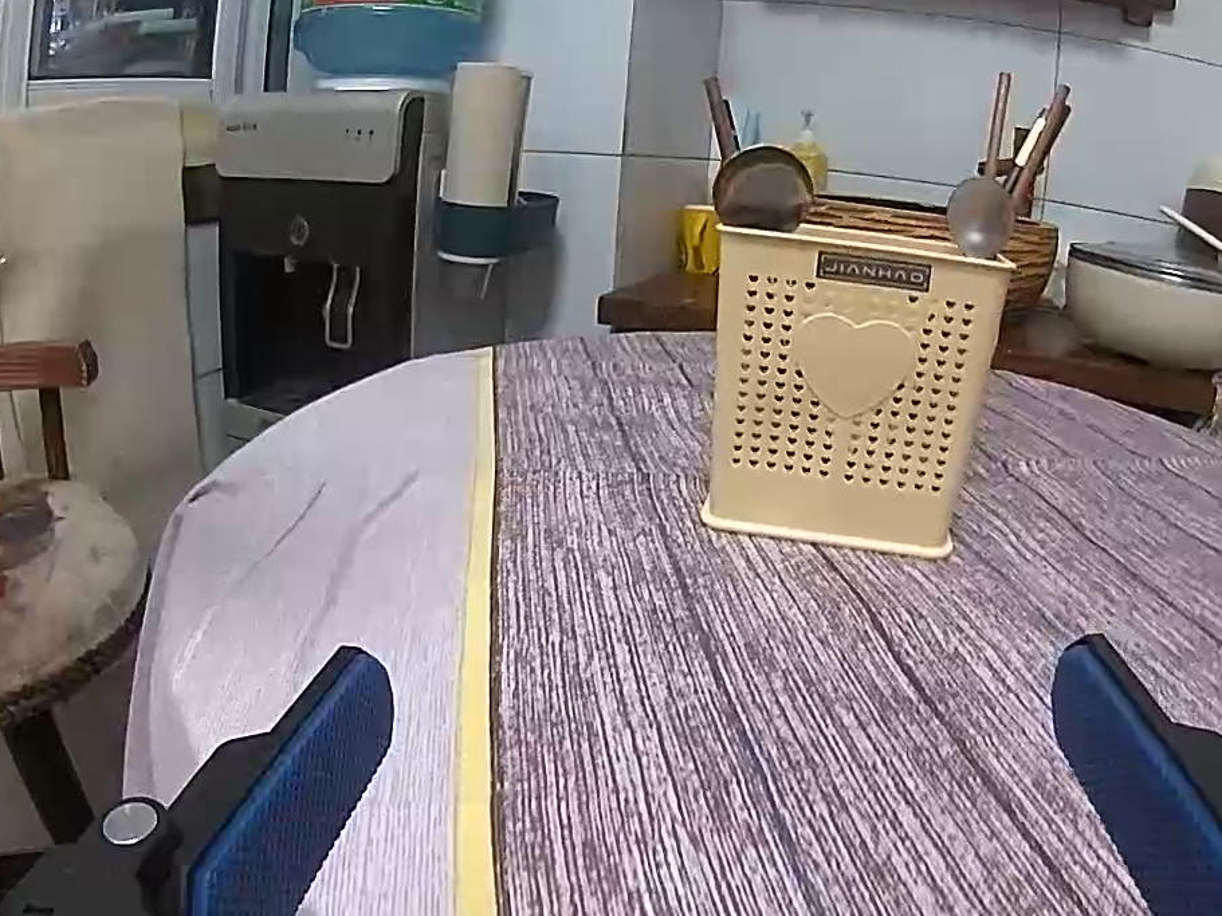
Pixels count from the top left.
Reading the picture like a line of English text, which of the dark wooden spoon at 759,185 or the metal spoon at 981,215 would you reach first? The dark wooden spoon.
Were the wrist camera rolled upside down about its lens axis, would the dark wooden spoon at 759,185 show up to the right or left of the metal spoon at 981,215? Right.
